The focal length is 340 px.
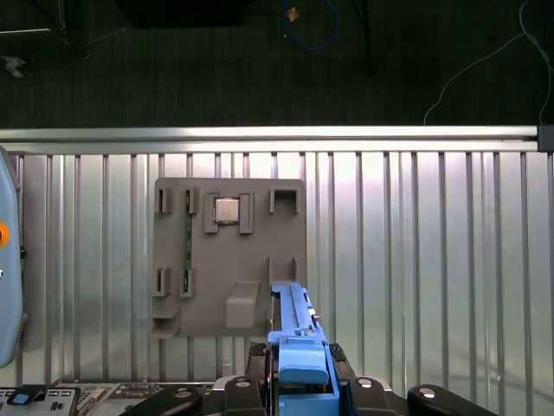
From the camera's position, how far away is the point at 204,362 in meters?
0.47

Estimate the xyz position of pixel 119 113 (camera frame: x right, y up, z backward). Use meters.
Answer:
(-0.599, 0.372, -1.296)

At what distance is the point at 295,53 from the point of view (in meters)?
1.31

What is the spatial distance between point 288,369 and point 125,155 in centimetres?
44.2

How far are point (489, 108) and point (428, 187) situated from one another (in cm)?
110.9

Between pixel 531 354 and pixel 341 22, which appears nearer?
pixel 531 354

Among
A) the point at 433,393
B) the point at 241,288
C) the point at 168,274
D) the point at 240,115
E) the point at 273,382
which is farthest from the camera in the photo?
the point at 240,115

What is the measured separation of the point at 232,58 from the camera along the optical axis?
1.31 metres

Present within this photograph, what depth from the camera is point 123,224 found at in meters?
0.48

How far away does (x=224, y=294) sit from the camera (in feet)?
1.53

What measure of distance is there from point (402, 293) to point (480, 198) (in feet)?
0.57

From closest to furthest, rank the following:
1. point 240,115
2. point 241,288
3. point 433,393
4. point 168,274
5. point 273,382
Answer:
point 433,393 < point 273,382 < point 241,288 < point 168,274 < point 240,115

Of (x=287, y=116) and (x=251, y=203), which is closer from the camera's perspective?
(x=251, y=203)

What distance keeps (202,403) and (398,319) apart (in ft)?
1.42

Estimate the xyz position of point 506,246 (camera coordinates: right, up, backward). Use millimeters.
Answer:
(327, -49, -483)

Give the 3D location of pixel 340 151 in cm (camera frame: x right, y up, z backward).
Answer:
(8.9, 8.5, -48.3)

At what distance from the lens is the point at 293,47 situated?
131.3cm

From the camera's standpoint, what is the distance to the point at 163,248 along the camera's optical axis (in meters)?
0.47

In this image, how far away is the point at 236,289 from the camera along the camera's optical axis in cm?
40.8

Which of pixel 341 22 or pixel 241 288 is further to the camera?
pixel 341 22

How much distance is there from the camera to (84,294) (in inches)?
18.61

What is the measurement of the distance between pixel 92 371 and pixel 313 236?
0.36m

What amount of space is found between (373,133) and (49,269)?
1.615 ft
